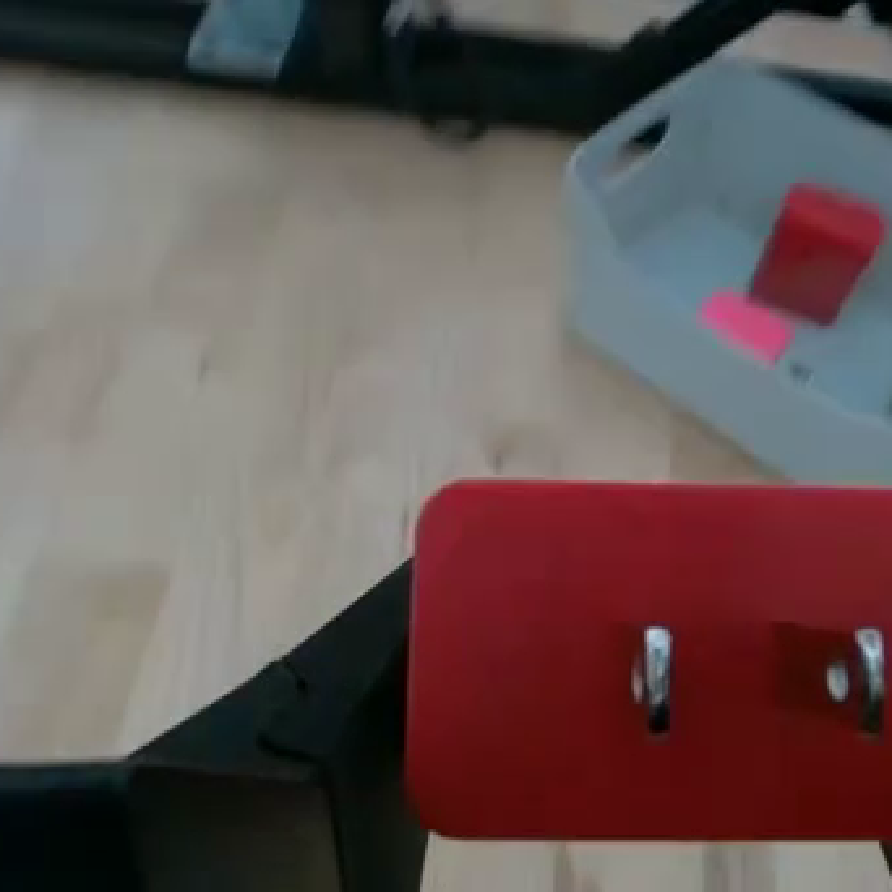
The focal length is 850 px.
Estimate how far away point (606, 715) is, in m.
0.062
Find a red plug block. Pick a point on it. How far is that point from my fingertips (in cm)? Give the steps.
Where the fingertips would meet: at (630, 579), depth ≈ 11.0 cm
Red plug block: at (833, 228), depth ≈ 36.4 cm
Forward = object depth - fingertip depth = 36.4 - 11.0 = 25.4 cm
Right of the fingertips ≈ 11.2 cm
Down from the fingertips ≈ -10.7 cm
Distance = sqrt(forward^2 + right^2 + down^2) = sqrt(25.4^2 + 11.2^2 + (-10.7)^2) = 29.8 cm
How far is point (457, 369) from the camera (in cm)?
36.7
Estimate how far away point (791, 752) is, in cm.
6.3
